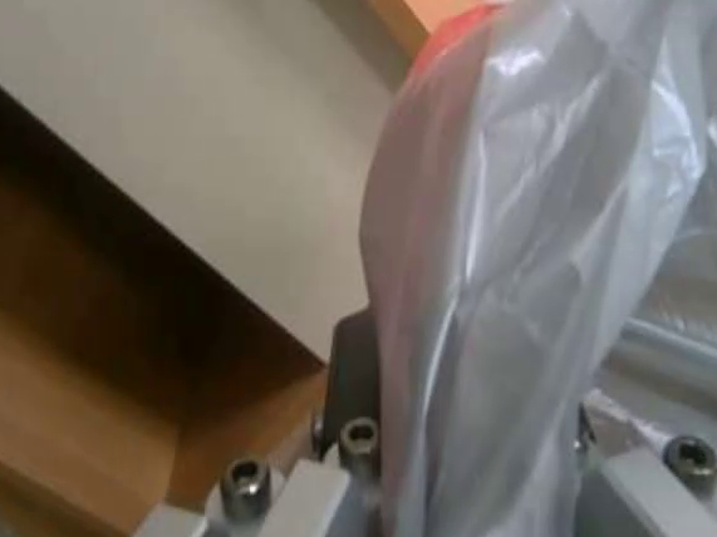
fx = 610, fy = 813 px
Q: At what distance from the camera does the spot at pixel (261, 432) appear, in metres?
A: 0.45 m
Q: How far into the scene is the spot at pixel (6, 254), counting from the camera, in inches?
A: 21 in
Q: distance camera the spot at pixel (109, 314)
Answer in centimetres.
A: 57 cm
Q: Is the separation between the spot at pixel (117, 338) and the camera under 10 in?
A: No
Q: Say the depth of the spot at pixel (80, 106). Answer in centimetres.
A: 32 cm
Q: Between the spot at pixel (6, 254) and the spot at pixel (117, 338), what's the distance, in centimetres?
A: 10 cm
